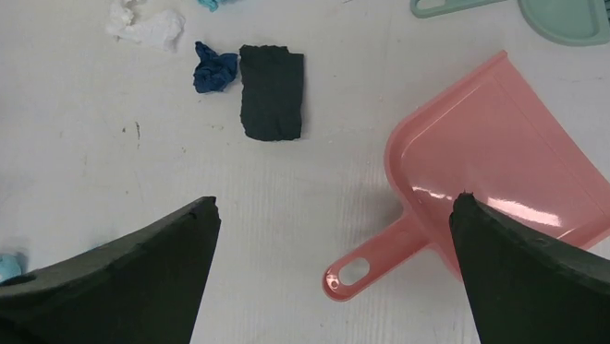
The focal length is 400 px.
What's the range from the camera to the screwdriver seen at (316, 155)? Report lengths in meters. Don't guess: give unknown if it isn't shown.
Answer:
unknown
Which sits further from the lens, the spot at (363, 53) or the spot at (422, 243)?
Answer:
The spot at (363, 53) is further away.
